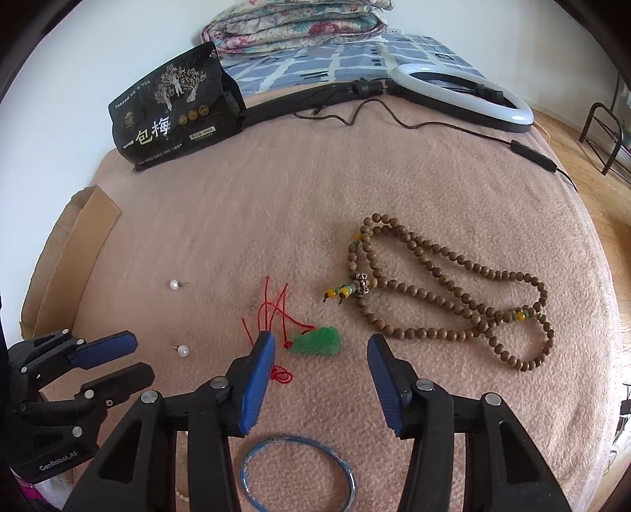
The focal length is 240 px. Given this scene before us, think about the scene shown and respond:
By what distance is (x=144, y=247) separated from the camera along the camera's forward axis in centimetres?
21.6

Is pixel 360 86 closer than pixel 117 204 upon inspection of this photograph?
Yes

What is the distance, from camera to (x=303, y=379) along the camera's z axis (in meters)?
0.133

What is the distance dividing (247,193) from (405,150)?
16.2cm

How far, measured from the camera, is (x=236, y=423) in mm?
61

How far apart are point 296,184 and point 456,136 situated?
0.631 ft

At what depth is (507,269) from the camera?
5.34 inches

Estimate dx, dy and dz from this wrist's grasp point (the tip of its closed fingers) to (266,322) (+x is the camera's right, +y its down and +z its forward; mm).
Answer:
(-34, -5, 23)

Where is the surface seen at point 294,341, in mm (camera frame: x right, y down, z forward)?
(-14, 41, 143)

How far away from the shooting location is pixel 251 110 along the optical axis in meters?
0.273

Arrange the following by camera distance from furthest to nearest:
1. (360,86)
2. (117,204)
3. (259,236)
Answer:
(117,204), (360,86), (259,236)

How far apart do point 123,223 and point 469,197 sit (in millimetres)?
410

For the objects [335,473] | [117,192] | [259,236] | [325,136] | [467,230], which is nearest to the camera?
[335,473]

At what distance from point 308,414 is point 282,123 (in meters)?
0.321

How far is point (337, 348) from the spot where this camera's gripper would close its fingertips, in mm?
15

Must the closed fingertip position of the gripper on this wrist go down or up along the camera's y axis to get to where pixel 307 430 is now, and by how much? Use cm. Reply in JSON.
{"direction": "down", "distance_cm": 5.4}

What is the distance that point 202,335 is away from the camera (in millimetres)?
157

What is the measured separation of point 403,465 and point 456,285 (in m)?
0.117

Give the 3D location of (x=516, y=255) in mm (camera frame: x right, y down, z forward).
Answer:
(151, -14, 138)

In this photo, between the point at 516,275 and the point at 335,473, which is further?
the point at 516,275

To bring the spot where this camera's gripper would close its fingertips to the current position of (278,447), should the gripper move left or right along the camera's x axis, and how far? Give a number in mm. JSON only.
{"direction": "left", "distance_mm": 25}

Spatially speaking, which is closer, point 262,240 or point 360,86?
point 262,240

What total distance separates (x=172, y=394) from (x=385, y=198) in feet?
0.735

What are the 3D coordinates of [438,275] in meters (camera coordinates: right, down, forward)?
(0.077, 0.001, 0.141)

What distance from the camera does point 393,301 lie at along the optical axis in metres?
0.145

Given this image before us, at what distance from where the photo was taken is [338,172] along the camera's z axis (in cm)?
20.7

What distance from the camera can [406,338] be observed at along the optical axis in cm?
13.3
